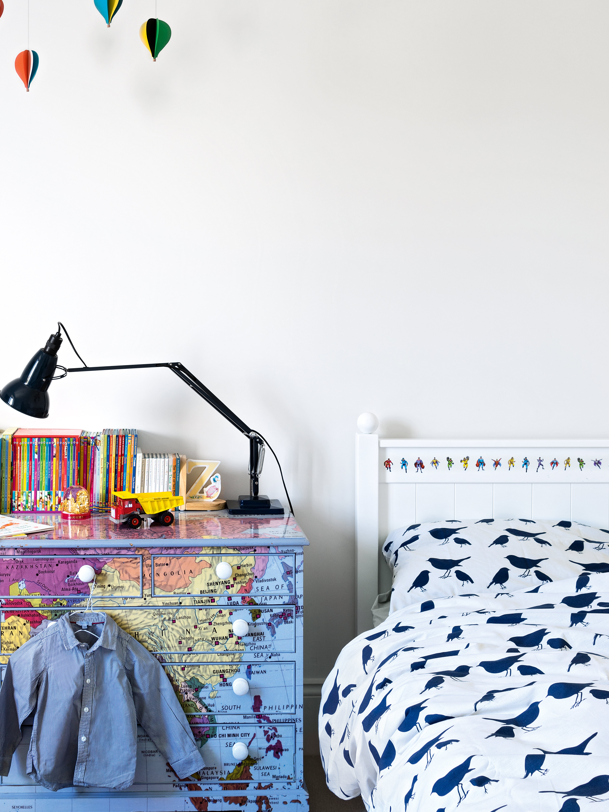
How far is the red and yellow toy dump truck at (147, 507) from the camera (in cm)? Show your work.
Edge pixels: (111, 502), (184, 503)
Actual size: about 19.7 cm
Apparent size = sqrt((184 - 111)^2 + (503 - 502)^2) = 73 px
Focal length: about 860 px
Depth = focal length * actual size / apparent size = 860 * 19.7 / 73 = 232.1 cm
